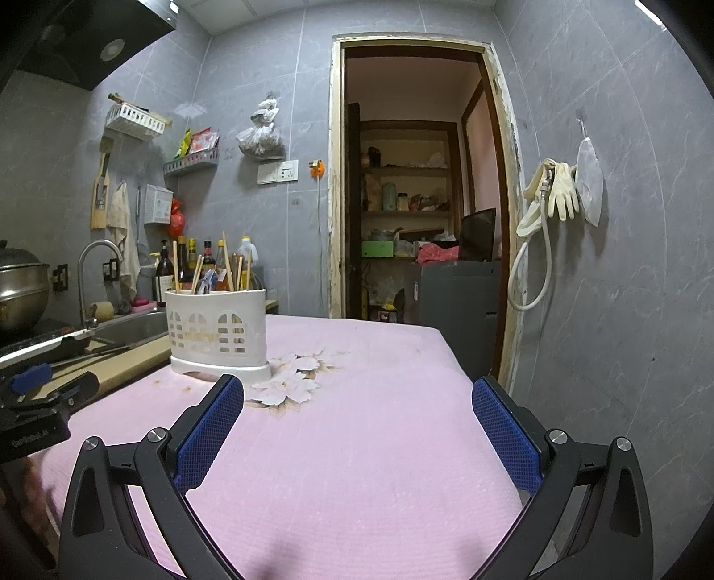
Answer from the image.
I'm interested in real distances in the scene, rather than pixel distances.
### how far apart the spot at x=216, y=172 and the spot at x=408, y=315
A rough figure will do. Don't use digits.
One hundred thirty-three centimetres.

### Please compare the spot at x=392, y=265 and the spot at x=261, y=93 and say which is nearer to the camera.
The spot at x=261, y=93.

### Compare the depth of the spot at x=143, y=222 and the spot at x=408, y=315; which is closer to the camera?
The spot at x=143, y=222.

### The spot at x=208, y=322 — depth? A rough figure will do. Don't use digits.
Thirty-four centimetres.

### Which one is less deep in the scene, the spot at x=146, y=361 or the spot at x=216, y=172?
The spot at x=146, y=361.

### Say how far the spot at x=261, y=93 is from the spot at x=208, y=322. A rough figure will do. Don't use digits.
One hundred thirteen centimetres.

### dist the spot at x=392, y=265 to the spot at x=143, y=222? A rough figure will do. Don't use digits.
One hundred eighty-three centimetres.

